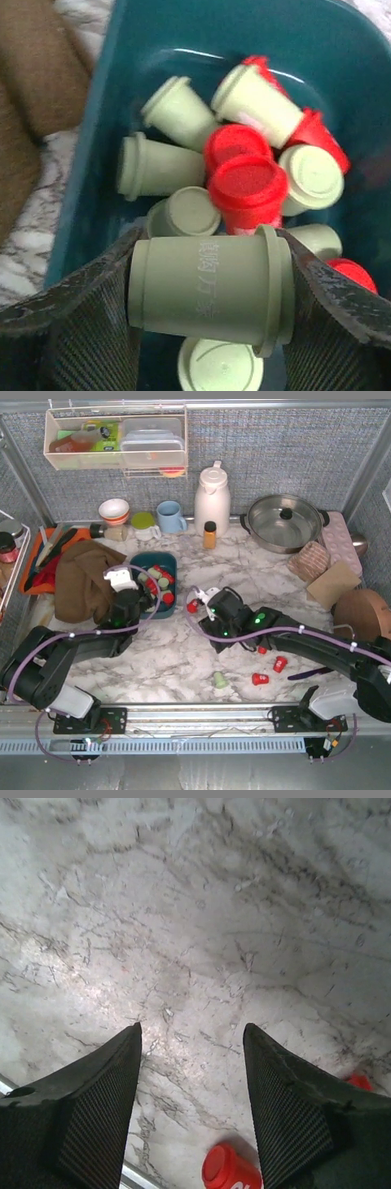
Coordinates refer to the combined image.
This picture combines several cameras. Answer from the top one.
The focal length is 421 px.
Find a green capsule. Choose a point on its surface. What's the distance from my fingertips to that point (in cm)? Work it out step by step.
Where the fingertips would meet: pixel (199, 237), depth ≈ 15.0 cm
Green capsule: pixel (196, 295), depth ≈ 11.1 cm
Forward = object depth - fingertip depth = 11.1 - 15.0 = -3.9 cm
Right of the fingertips ≈ 0.1 cm
Down from the fingertips ≈ 1.1 cm
Distance = √(forward² + right² + down²) = √((-3.9)² + 0.1² + 1.1²) = 4.1 cm
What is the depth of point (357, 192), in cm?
24.8
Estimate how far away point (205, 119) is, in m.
0.23
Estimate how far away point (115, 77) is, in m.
0.21
